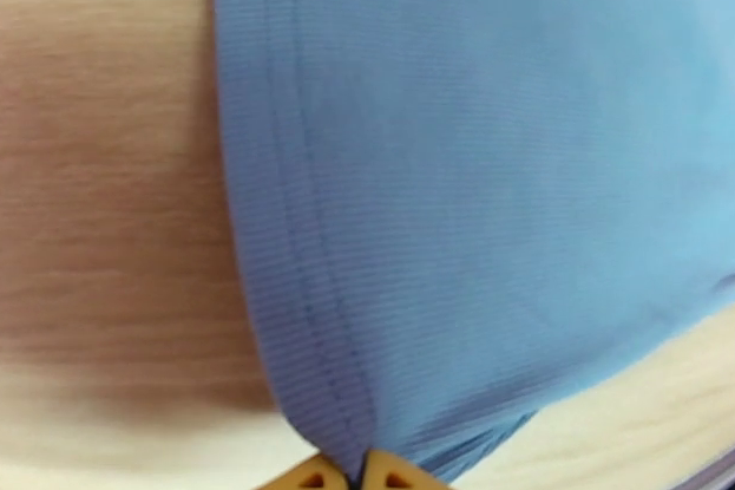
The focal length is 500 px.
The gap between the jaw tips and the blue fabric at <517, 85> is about 10.0 cm.
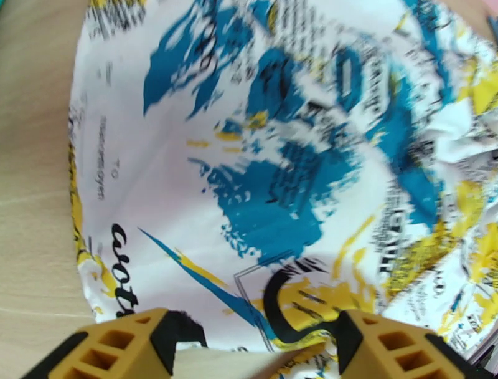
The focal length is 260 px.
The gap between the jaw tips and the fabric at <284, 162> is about 10.0 cm.
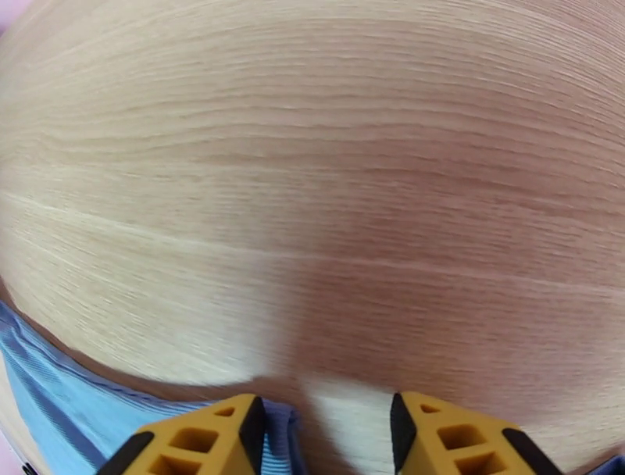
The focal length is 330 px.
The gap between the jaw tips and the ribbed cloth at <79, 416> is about 17.6 cm.
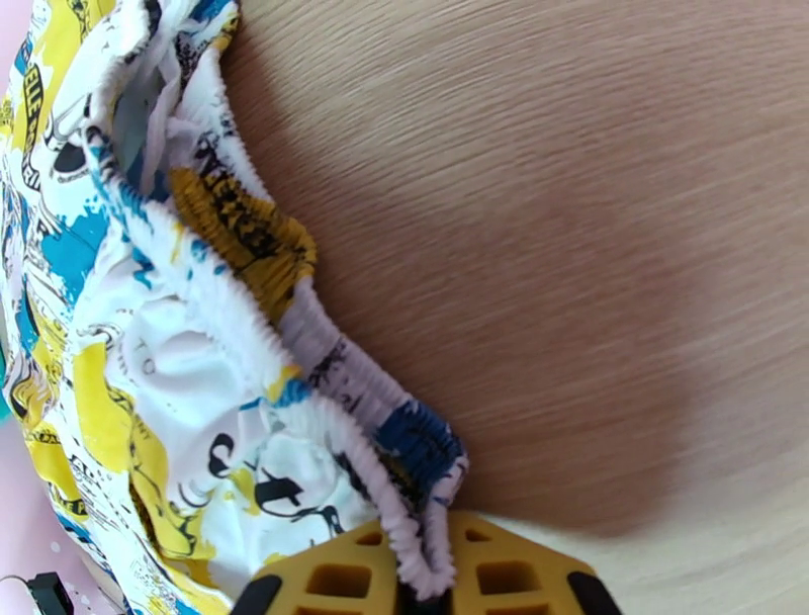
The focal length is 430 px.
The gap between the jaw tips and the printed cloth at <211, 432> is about 6.6 cm.
